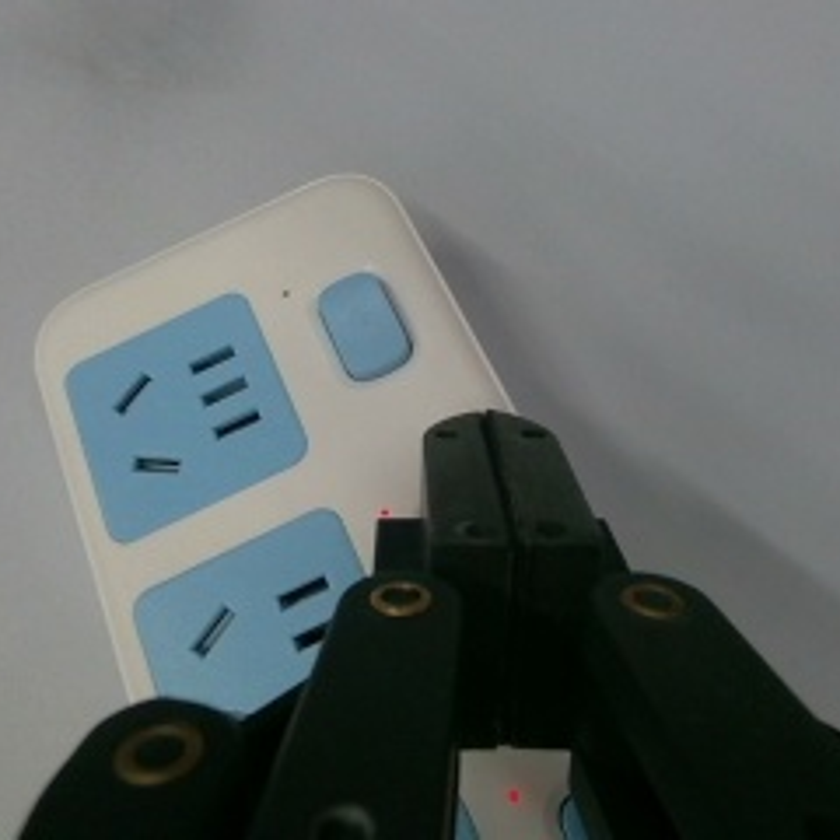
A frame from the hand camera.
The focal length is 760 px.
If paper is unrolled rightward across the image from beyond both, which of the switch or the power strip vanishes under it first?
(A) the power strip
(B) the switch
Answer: A
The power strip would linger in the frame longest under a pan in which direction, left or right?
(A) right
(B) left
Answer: B
